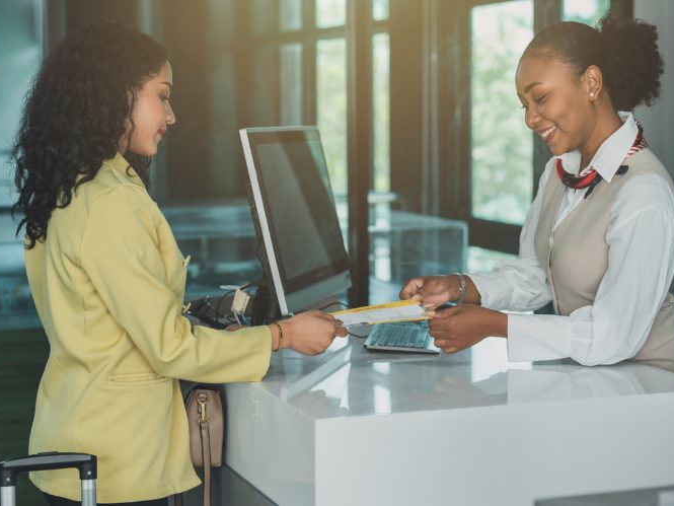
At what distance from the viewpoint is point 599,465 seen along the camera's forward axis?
7.30ft

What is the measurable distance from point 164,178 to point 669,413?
281cm

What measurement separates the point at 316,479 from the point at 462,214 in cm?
327

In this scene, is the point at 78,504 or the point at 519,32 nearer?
the point at 78,504

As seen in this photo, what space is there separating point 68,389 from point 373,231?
10.1 ft

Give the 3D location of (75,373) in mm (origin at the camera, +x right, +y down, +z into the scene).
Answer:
(-497, 229, 2195)

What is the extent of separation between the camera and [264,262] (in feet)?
9.35

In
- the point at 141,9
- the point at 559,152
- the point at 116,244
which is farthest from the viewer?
the point at 141,9

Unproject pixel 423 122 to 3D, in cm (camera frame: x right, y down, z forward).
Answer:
(38, -58, 514)

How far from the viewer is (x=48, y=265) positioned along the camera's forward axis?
2148 millimetres

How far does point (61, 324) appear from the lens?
2140 millimetres

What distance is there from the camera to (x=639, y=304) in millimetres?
2402

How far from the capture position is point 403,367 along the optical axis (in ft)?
8.29

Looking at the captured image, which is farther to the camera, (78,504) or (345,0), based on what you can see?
(345,0)

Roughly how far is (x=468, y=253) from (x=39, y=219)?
3.25 m

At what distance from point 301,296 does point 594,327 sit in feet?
2.70

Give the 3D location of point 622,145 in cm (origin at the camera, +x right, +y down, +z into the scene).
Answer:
(63, -24, 254)

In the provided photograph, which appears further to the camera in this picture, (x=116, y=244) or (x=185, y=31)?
(x=185, y=31)

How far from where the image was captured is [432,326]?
8.23ft

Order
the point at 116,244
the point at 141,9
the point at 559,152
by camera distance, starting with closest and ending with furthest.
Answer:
the point at 116,244 < the point at 559,152 < the point at 141,9

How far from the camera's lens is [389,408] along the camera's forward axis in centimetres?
213

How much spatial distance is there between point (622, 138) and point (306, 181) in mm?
966

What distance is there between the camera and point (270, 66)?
485cm
